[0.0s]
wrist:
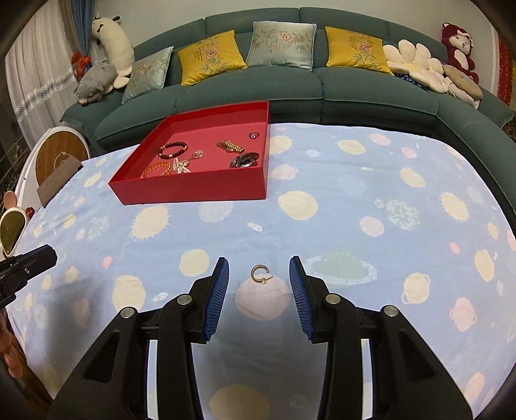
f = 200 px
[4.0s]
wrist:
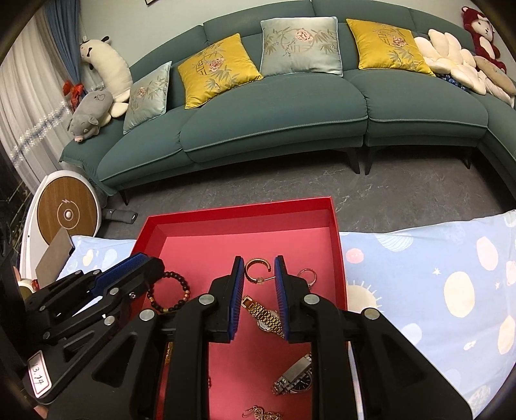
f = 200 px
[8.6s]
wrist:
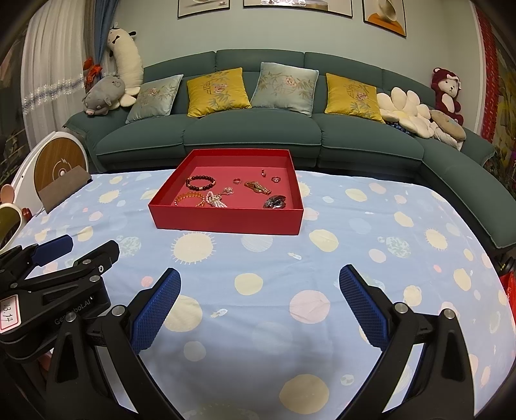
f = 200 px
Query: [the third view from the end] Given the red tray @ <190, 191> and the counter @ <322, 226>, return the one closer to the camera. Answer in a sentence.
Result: It looks like the counter is nearer.
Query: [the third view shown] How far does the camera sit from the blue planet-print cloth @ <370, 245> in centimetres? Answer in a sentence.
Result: I'd estimate 27.5 cm.
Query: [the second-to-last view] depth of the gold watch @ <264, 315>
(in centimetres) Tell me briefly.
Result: Close to 16.7 cm.
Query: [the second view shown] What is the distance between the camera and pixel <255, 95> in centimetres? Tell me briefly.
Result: Maybe 68.3 cm.
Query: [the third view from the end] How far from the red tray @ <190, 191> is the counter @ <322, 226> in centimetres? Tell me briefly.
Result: Approximately 16.5 cm.
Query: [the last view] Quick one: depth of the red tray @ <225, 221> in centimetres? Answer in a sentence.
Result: It's roughly 29.0 cm from the lens.
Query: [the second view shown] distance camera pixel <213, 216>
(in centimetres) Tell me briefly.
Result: About 23.0 cm from the camera.
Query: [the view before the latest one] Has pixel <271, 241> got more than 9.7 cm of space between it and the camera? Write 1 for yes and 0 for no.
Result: 1
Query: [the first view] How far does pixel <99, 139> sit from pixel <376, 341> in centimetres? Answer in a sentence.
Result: That's roughly 149.6 cm.
